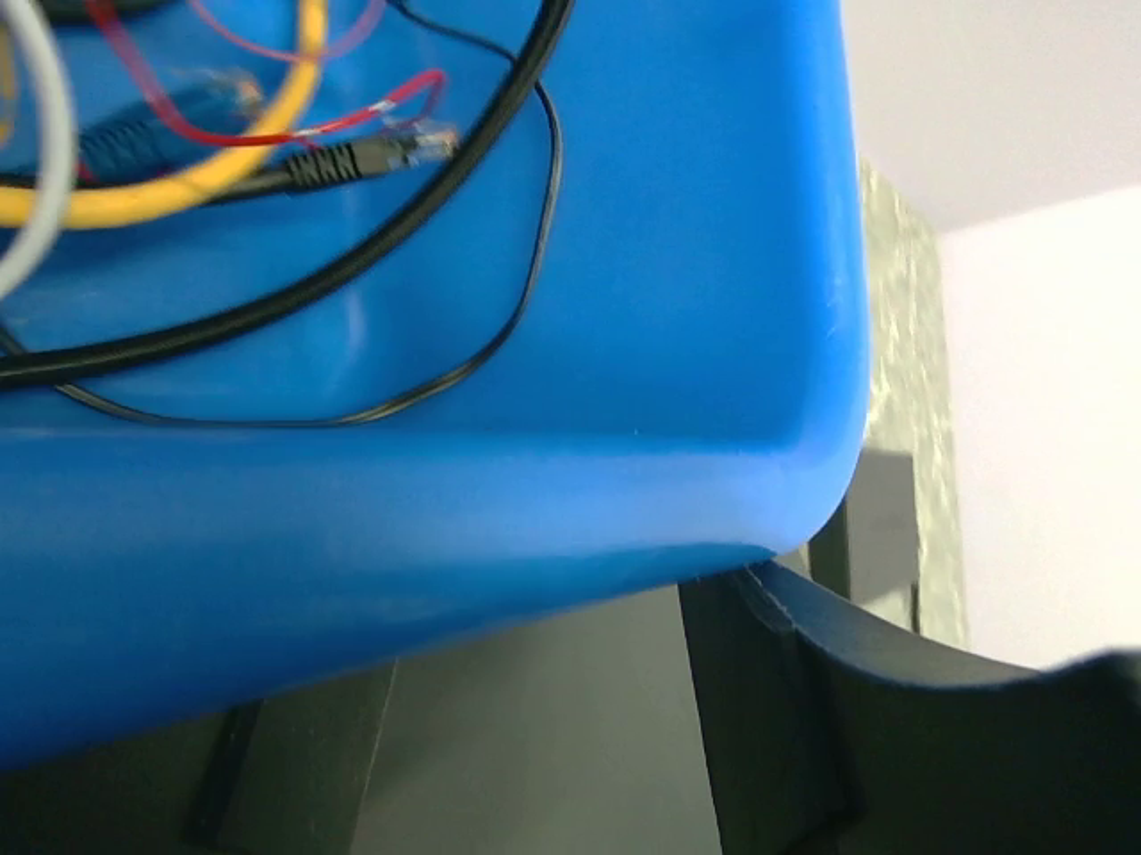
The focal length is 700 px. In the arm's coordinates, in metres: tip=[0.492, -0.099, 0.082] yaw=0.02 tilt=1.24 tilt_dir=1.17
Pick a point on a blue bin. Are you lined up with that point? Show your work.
Blue bin: at (699, 453)
Where the gripper would land if lowered straight down: (540, 514)
Gap right in the image ≈ -0.020 m, after correcting for the viewing angle (in raw pixels, the point is right of the landing spot)
Gap up in the image ≈ 0.007 m
Image right, in the arm's axes = (cos(yaw), sin(yaw)) = (cos(0.02), sin(0.02)) = (1.000, 0.020)
Image up, in the arm's axes = (-sin(yaw), cos(yaw)) = (-0.020, 1.000)
Move = gap right · image right + gap up · image up = -0.020 · (1.000, 0.020) + 0.007 · (-0.020, 1.000) = (-0.020, 0.007) m
New position = tip + move = (0.492, -0.099) + (-0.020, 0.007) = (0.472, -0.092) m
Length of the move = √((-0.020)² + 0.007²) = 0.021 m
Lined up (within 0.02 m)? 0.021 ≥ 0.02, so no
